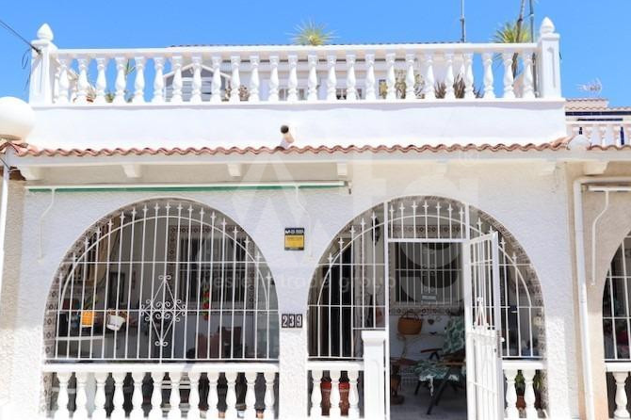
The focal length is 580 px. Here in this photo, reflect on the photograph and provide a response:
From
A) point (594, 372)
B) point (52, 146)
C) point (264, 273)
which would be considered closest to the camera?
point (594, 372)

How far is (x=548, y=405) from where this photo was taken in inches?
251

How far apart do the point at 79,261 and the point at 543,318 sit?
5536 mm

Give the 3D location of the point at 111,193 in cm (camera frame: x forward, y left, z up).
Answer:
(703, 243, 19)

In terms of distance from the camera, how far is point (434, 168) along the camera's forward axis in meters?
6.79

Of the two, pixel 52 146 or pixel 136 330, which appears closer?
pixel 52 146

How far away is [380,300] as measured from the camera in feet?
36.0

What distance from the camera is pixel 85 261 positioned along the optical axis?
7.54m

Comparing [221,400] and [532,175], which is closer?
[532,175]

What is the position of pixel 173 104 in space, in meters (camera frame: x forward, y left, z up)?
(7.52, 1.81, 1.35)

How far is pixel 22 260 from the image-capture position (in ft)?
22.9

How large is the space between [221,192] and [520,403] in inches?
171

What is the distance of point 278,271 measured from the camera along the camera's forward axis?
6748 millimetres

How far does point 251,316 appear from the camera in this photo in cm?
1030

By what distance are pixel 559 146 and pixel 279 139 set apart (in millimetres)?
3326

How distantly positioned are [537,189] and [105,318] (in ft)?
18.1

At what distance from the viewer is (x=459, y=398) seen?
8710 millimetres

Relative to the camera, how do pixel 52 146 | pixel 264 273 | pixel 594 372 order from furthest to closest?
1. pixel 264 273
2. pixel 52 146
3. pixel 594 372

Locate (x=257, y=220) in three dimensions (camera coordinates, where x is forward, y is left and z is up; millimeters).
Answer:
(6843, 676, -129)

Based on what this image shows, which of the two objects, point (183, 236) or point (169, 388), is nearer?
point (169, 388)

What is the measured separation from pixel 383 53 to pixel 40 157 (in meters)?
4.33

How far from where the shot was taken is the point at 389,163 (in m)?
6.67

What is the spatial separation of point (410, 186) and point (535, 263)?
5.55ft
